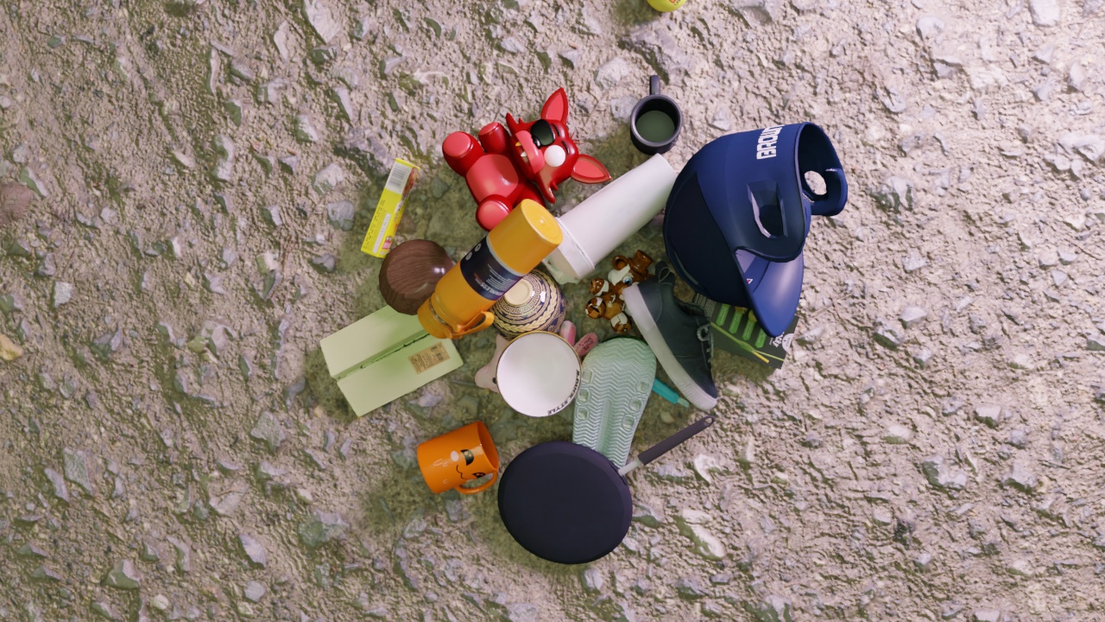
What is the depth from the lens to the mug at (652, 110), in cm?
111.0
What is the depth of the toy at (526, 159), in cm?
111.7
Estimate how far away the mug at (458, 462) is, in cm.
116.7
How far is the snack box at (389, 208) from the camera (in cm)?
117.3
